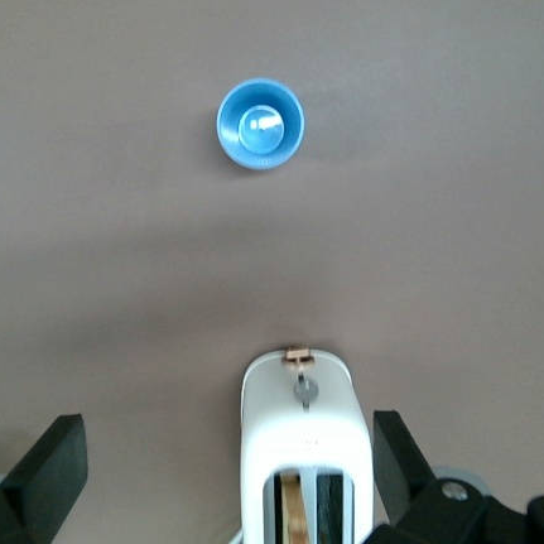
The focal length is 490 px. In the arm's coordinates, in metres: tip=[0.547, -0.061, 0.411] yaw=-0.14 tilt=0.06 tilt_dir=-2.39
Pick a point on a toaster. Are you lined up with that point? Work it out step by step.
Toaster: at (306, 443)
Spot straight below the gripper: (262, 236)
Gap right in the image ≈ 0.044 m
Gap up in the image ≈ -0.185 m
Image right, in the arm's axes = (cos(yaw), sin(yaw)) = (cos(-0.14), sin(-0.14)) = (0.990, -0.140)
Image up, in the arm's axes = (-sin(yaw), cos(yaw)) = (0.140, 0.990)
Move = gap right × image right + gap up × image up = 0.044 × (0.990, -0.140) + (-0.185) × (0.140, 0.990) = (0.018, -0.189) m
Goal = tip + move = (0.547, -0.061) + (0.018, -0.189) = (0.565, -0.250) m
Length of the move = √(0.018² + (-0.189)²) = 0.190 m
Lined up (within 0.02 m)? 0.190 ≥ 0.02, so no
